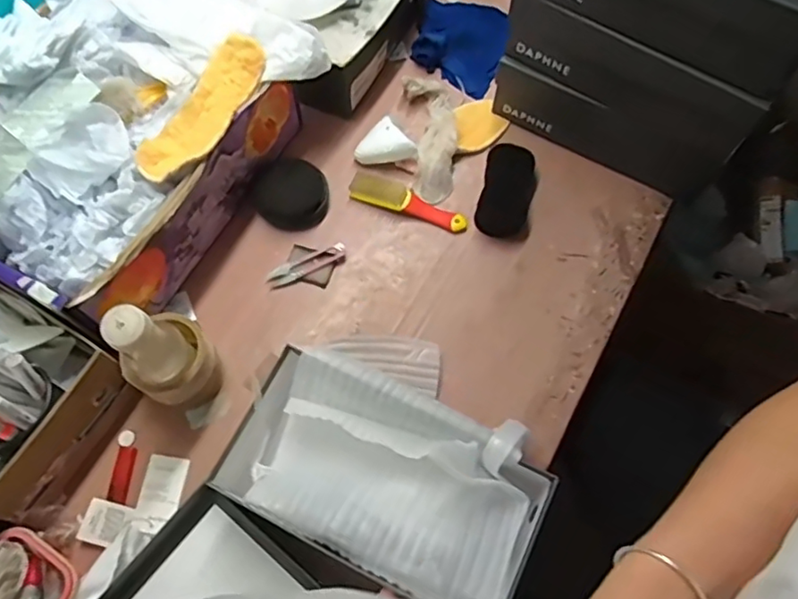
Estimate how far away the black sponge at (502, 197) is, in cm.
77.4
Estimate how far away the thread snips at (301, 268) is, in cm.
74.6
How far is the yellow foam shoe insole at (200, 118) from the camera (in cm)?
66.5
